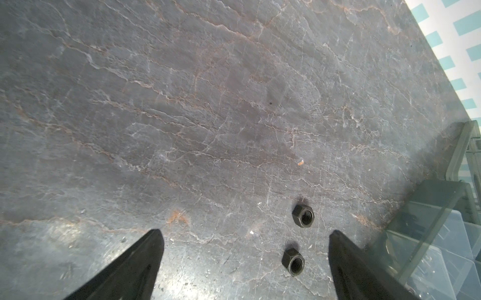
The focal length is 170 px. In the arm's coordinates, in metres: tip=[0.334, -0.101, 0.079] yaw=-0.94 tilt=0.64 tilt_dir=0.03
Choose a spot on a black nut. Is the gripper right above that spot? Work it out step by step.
Black nut: at (293, 259)
Spot straight below the gripper: (214, 206)
Error right in the picture ≈ 0.080 m
Error up in the picture ≈ -0.056 m
Picture right, in the arm's axes = (cos(yaw), sin(yaw)) = (cos(-0.94), sin(-0.94)) = (0.590, -0.808)
Picture up, in the arm's axes = (-sin(yaw), cos(yaw)) = (0.808, 0.590)
Move = error right × picture right + error up × picture up = 0.080 × (0.590, -0.808) + (-0.056) × (0.808, 0.590) = (0.002, -0.098) m
New position = tip + move = (0.334, -0.101) + (0.002, -0.098) = (0.336, -0.199) m
Length of the move = √(0.002² + (-0.098)²) = 0.098 m
Lined up (within 0.02 m)? 0.098 ≥ 0.02, so no
